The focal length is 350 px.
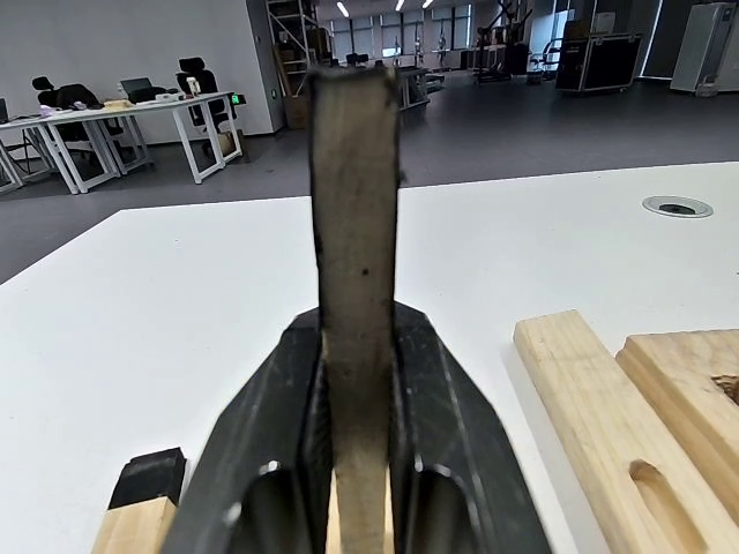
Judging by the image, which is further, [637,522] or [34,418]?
[34,418]

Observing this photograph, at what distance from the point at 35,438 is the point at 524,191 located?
0.51m

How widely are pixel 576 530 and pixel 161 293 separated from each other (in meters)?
0.35

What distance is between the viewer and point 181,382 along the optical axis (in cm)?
23.7

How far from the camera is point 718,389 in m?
0.15

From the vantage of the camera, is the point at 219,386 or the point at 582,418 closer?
the point at 582,418

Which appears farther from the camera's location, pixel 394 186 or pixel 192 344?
pixel 192 344

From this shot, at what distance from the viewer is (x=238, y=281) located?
1.111 ft

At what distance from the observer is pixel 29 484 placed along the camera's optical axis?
0.18 meters

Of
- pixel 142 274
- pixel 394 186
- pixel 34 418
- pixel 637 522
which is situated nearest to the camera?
pixel 394 186

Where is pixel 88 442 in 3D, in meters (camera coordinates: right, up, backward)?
(-0.164, -0.086, -0.204)

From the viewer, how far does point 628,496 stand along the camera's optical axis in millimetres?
133

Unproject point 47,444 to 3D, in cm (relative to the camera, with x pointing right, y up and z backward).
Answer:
(-18.9, -8.8, -20.4)

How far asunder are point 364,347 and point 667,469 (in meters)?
0.15

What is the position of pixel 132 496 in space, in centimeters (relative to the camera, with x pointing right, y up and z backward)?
(-11.0, -9.4, -16.2)

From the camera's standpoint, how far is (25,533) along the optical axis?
163mm

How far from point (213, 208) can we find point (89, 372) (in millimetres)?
312

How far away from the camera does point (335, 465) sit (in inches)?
2.90

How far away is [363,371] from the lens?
0.219 ft

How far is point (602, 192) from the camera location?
0.42m

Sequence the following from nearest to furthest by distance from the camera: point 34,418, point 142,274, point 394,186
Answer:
1. point 394,186
2. point 34,418
3. point 142,274

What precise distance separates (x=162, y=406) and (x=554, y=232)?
0.37 m

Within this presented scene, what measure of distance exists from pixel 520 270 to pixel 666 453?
18.5 cm
